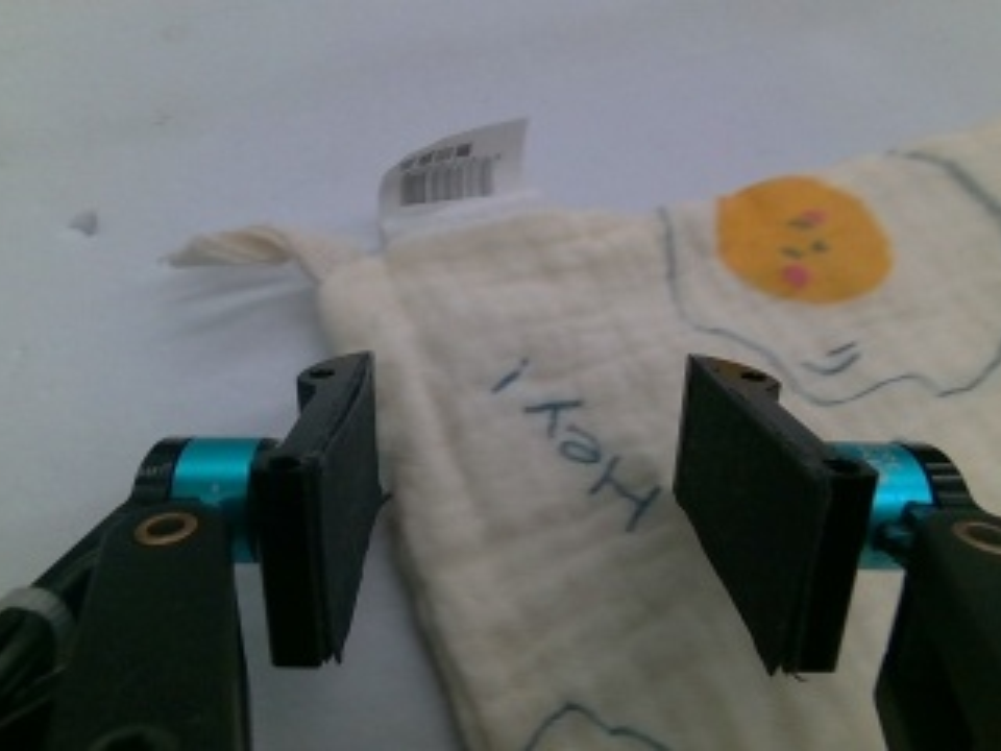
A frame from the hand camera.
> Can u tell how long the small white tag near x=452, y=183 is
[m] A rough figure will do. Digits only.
0.03
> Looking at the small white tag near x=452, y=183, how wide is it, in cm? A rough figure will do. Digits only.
2
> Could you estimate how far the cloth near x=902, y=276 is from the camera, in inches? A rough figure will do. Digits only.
6
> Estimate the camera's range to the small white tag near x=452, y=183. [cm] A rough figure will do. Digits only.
14
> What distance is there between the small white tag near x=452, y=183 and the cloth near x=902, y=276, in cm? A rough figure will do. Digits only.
10
